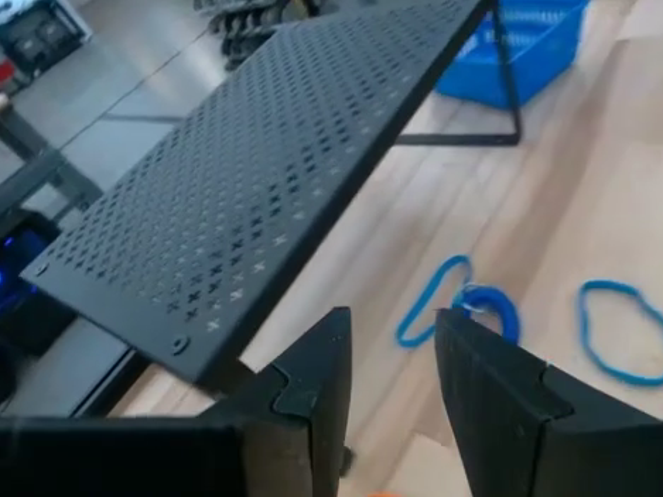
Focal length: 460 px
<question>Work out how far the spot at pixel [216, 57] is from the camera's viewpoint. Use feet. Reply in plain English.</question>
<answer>The spot at pixel [216, 57] sits about 12.7 feet away.</answer>
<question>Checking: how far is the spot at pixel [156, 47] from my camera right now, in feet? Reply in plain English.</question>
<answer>Roughly 14.3 feet.</answer>
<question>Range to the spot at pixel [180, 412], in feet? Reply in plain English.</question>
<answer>Somewhere near 1.2 feet.</answer>
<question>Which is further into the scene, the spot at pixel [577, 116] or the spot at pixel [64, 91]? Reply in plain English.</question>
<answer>The spot at pixel [64, 91] sits farther back.</answer>
